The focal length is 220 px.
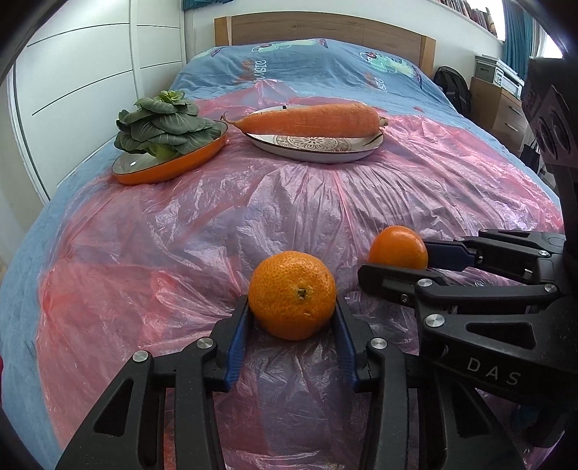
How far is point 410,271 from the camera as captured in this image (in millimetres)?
98

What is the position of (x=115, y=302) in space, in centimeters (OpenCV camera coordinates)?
(-10.3, 3.4, 9.8)

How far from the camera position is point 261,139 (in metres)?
0.221

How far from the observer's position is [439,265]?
0.393ft

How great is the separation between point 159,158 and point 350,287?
10.41 inches

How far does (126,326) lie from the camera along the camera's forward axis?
90 mm

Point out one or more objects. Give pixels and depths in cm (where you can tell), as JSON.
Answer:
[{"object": "white patterned plate", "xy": [314, 146]}, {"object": "wooden headboard", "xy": [325, 26]}, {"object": "big carrot", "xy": [310, 119], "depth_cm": 22.5}, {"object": "pink plastic sheet", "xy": [180, 235], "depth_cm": 13.5}, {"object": "bumpy orange", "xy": [292, 295], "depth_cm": 9.1}]

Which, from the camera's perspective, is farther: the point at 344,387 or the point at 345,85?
the point at 345,85

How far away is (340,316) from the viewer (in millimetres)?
94

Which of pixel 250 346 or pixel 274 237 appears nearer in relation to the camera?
pixel 250 346

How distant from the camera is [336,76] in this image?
2.232 feet

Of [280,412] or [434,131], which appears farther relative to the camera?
[434,131]

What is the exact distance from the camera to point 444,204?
0.162 metres

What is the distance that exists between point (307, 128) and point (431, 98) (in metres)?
1.098

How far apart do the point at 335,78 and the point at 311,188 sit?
31.45 inches

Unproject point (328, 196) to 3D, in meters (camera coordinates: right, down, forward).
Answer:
(0.030, -0.038, 0.170)

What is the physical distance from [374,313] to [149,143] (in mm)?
266

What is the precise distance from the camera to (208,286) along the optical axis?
0.112 m
